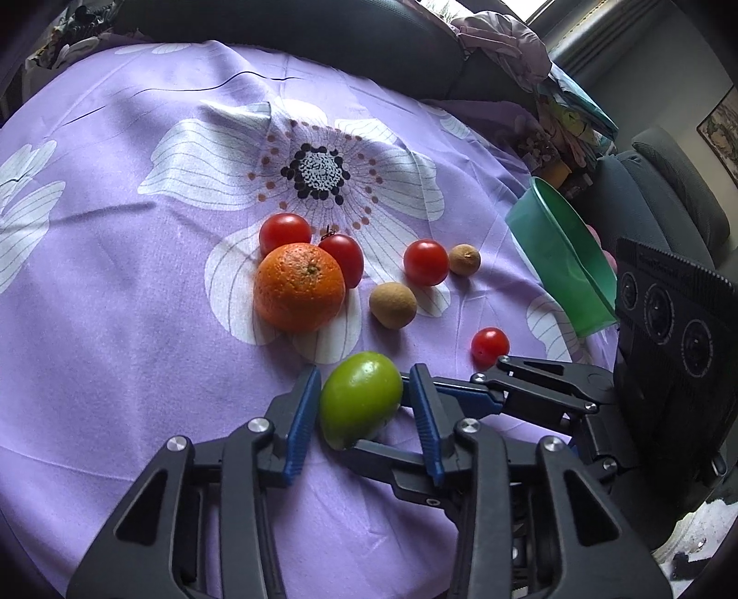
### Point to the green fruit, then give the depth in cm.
(361, 398), 10.3 centimeters

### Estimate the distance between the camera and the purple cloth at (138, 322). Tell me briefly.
Maybe 7.6 centimeters.

